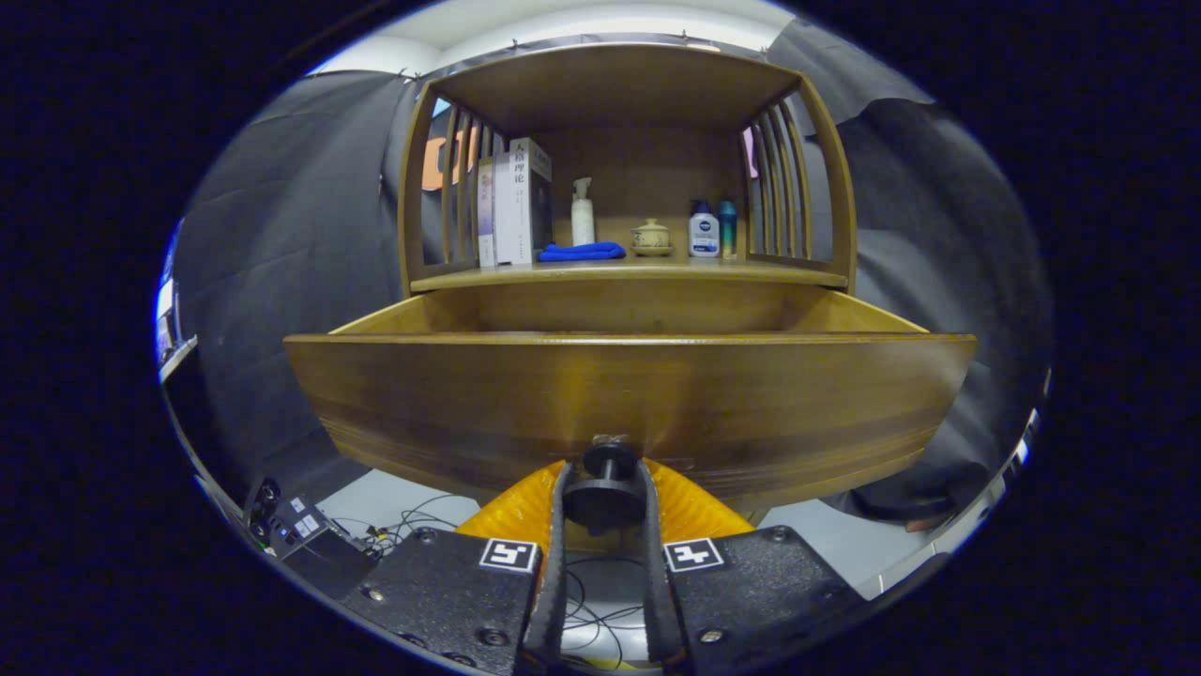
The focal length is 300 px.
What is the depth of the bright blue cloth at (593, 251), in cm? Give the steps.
Physical size ≈ 14.4 cm
Edge pixels: (540, 253), (625, 251)
Size in pixels = √((625 - 540)² + (253 - 251)²) = 85 px
Depth = focal length × physical size / size in pixels = 300 × 14.4 / 85 = 50.8 cm
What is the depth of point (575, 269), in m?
0.300
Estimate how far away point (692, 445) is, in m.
0.148
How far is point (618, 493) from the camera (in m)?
0.105
